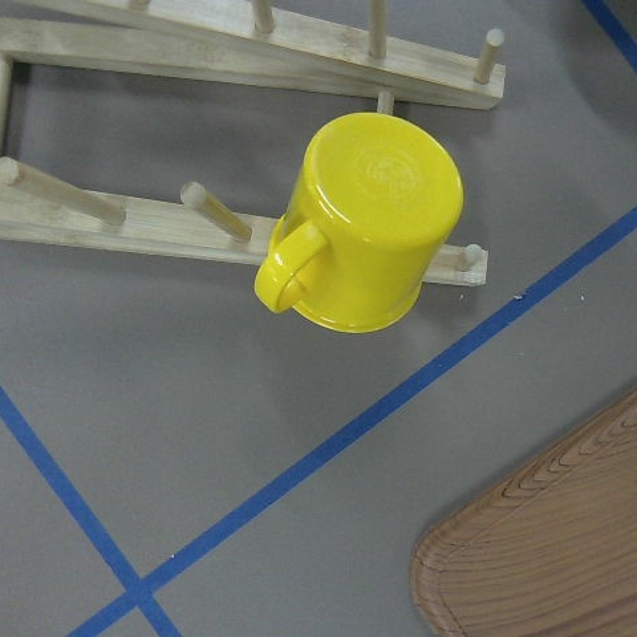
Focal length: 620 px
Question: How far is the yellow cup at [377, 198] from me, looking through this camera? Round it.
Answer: 23 centimeters

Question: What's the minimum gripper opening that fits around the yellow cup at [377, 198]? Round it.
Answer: 6 centimeters

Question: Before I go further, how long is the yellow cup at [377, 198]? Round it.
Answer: 9 centimeters

